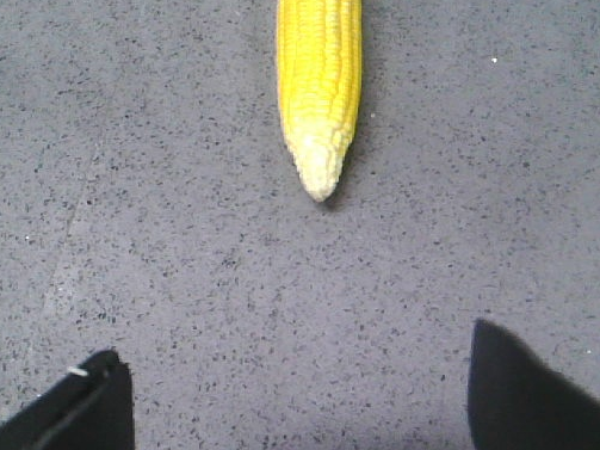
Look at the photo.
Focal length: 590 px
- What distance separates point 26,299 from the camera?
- 28.0 centimeters
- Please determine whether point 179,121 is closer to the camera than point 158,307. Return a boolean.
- false
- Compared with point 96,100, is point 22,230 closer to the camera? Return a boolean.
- true
